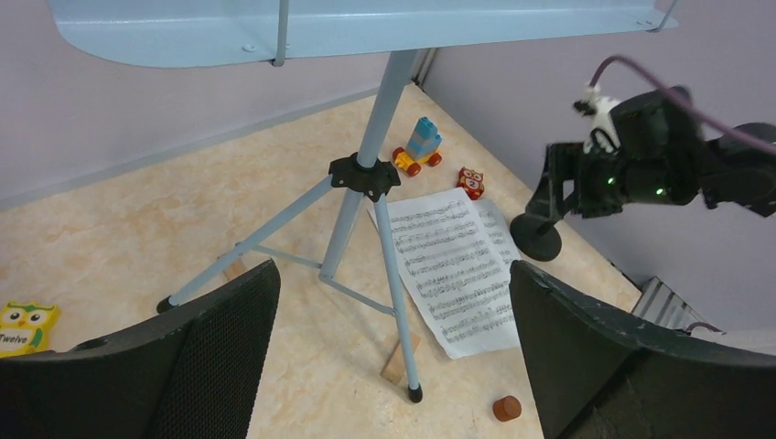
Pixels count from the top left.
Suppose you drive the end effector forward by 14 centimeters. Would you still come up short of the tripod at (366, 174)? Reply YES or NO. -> YES
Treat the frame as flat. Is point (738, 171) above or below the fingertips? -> above
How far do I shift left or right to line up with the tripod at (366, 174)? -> 0.027 meters to the left
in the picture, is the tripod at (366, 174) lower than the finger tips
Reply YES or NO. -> NO
